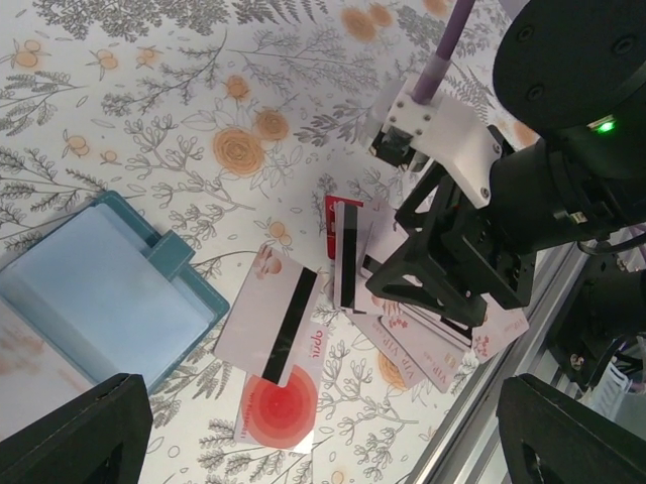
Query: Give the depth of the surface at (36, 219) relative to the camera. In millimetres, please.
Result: 243 millimetres
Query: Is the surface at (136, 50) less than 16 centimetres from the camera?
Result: No
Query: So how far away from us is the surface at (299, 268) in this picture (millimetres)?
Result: 320 millimetres
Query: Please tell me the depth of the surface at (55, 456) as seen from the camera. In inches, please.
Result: 2.5 inches
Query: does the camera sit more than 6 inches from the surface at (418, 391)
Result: Yes
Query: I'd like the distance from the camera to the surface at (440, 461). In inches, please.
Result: 13.2 inches
